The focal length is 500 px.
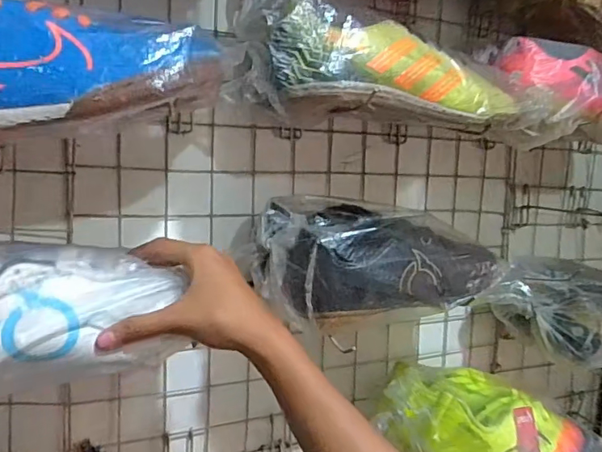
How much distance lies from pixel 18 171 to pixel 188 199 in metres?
0.170

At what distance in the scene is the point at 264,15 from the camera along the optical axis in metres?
0.424

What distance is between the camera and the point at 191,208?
580mm

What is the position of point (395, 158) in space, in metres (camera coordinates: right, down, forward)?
(0.127, -0.091, 0.660)

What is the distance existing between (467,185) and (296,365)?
464 mm

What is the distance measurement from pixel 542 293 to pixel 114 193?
532 mm

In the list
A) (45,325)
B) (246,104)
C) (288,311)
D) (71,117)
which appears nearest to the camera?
(71,117)

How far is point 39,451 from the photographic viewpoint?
1.781 ft

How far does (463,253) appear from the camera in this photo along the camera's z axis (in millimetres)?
510

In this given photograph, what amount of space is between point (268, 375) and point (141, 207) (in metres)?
0.287

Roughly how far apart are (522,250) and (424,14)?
0.390 metres

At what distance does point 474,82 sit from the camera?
473 mm

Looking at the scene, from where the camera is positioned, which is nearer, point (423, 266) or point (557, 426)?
point (423, 266)

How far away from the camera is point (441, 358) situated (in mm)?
744

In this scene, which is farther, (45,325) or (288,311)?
(288,311)

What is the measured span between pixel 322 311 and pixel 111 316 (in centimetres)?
18.7

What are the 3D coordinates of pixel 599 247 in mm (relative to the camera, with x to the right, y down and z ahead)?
(508, 37, 837)

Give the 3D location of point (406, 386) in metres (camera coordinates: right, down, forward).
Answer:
(0.119, 0.181, 0.573)

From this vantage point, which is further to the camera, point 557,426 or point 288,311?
point 557,426

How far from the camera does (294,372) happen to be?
346 millimetres

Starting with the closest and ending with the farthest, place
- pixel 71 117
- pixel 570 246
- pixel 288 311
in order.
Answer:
pixel 71 117
pixel 288 311
pixel 570 246

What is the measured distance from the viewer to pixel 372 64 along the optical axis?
0.429 m

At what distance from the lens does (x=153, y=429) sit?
606 mm
